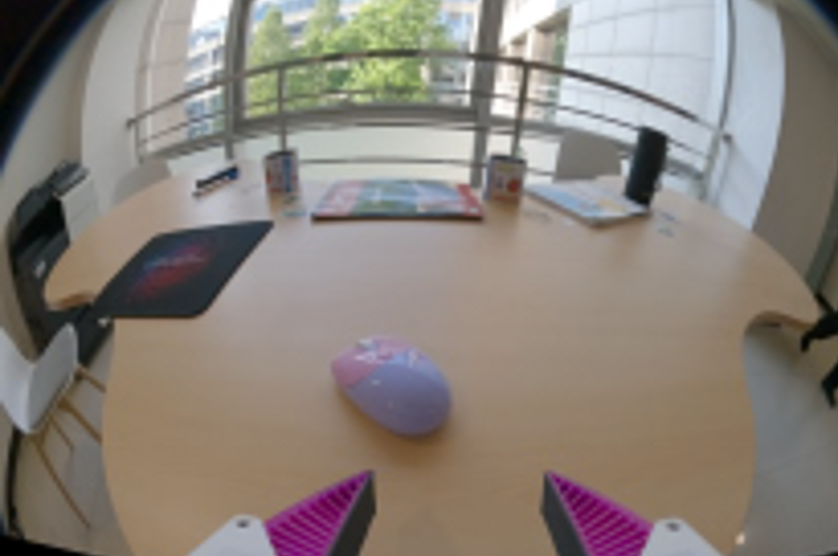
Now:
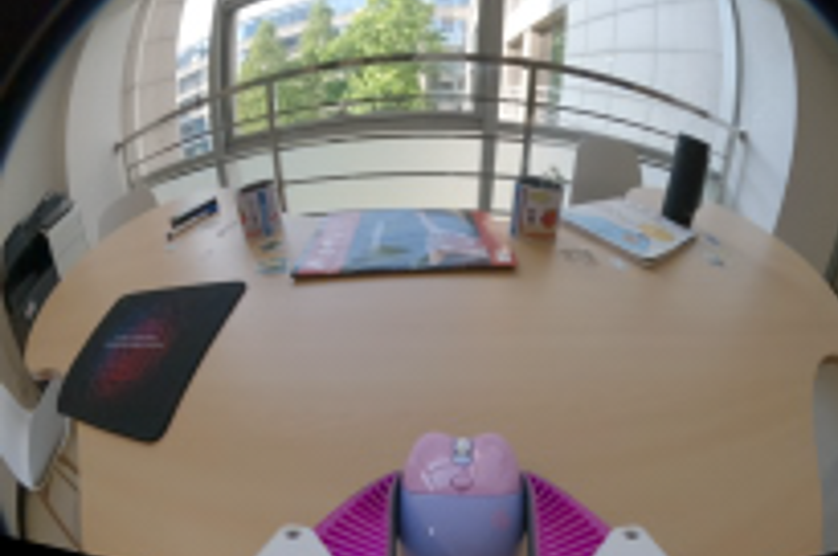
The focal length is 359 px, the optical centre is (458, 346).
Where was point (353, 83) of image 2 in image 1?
[356, 74]
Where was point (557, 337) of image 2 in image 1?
[508, 260]
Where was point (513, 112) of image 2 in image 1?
[505, 107]
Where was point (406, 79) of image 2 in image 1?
[409, 71]
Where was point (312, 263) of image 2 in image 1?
[327, 209]
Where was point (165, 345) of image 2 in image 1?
[205, 259]
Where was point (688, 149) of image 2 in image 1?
[648, 139]
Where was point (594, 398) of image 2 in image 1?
[530, 294]
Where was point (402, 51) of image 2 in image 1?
[405, 44]
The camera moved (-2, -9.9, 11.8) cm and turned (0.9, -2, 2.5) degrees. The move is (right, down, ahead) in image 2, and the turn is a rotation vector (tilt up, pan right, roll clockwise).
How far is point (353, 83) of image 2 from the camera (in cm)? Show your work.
In image 1: (356, 74)
Lens distortion: too large to triangulate
Depth ≈ 135.9 cm
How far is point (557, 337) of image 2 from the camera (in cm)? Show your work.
In image 1: (508, 260)
Lens distortion: small
With the camera's turn undone = (508, 260) rotated by (-0.9, 2, -2.5) degrees = (517, 263)
Disparity in y = 263 - 337 = -74 px
Pixels from centre = 263 - 346 = -83 px
Depth = (focal length · move down - pixels from centre · move ahead) / disparity = (359 · (-9.9) - (-83) · 11.8) / (-74) = (-3554.1 - (-979.4)) / (-74) = -2574.7 / (-74) = 34.8 cm
